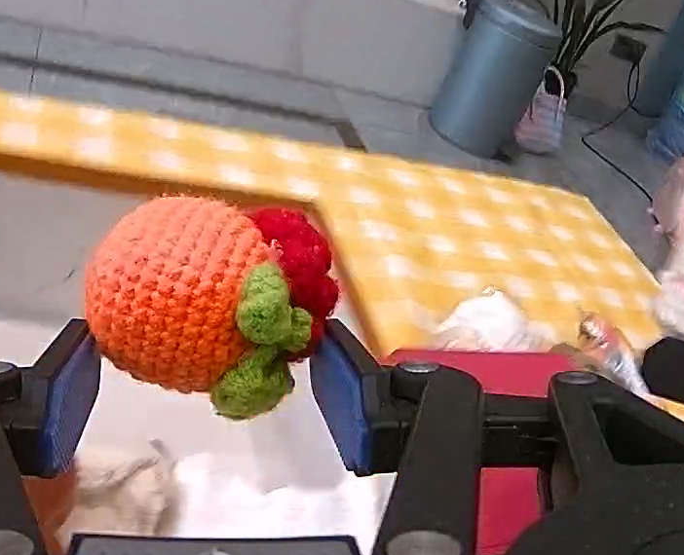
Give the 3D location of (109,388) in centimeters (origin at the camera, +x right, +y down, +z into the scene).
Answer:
(-12.7, 6.5, 39.1)

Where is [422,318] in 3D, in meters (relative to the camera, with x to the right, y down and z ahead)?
(0.062, 0.032, 0.562)

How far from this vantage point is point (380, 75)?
1.990 meters

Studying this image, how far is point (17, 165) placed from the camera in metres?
0.339

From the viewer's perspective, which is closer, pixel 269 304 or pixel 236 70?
pixel 269 304

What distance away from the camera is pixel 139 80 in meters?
1.587

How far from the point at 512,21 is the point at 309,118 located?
596 millimetres

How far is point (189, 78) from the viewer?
1.692m

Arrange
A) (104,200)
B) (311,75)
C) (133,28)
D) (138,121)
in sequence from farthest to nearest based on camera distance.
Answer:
(311,75) > (133,28) > (138,121) > (104,200)

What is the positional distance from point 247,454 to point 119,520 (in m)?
0.096

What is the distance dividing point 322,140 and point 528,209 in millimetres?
964

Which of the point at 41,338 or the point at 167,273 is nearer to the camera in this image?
the point at 167,273

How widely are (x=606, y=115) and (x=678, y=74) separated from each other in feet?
1.283

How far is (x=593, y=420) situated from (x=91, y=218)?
13.00 inches

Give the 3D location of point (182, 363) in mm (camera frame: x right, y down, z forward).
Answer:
(-29, 16, 131)

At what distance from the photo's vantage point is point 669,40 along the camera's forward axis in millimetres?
2564

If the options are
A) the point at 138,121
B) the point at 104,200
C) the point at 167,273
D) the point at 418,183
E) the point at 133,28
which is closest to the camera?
the point at 167,273

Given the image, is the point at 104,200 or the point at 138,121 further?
the point at 138,121

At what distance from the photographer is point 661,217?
6.930ft

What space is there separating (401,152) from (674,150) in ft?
4.818

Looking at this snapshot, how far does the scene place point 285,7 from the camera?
5.829 ft

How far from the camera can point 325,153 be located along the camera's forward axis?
72.0 cm

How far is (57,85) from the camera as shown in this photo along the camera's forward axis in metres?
1.437
